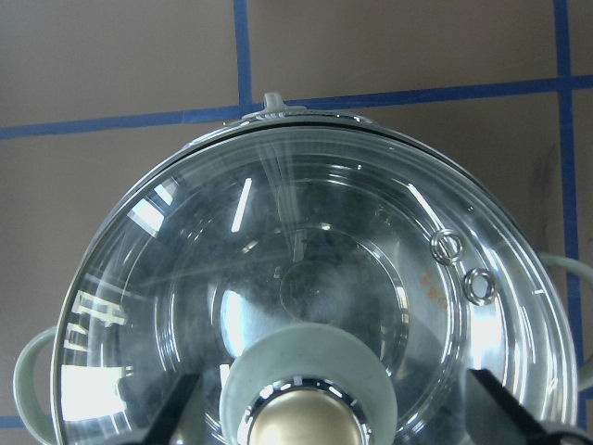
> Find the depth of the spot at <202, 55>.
33.1 cm
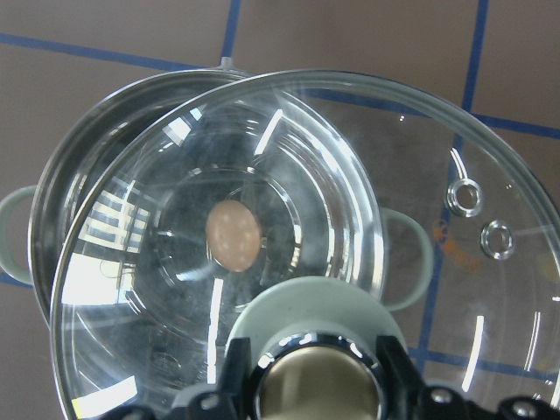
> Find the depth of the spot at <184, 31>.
39.9 cm
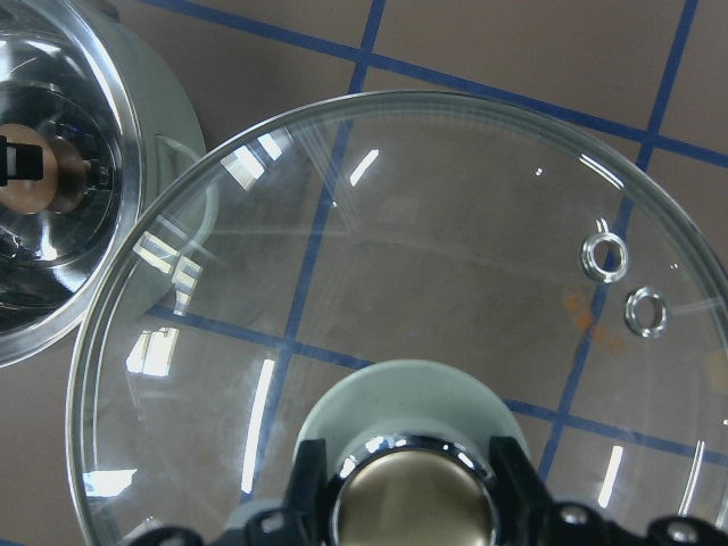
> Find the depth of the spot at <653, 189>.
21.6 cm
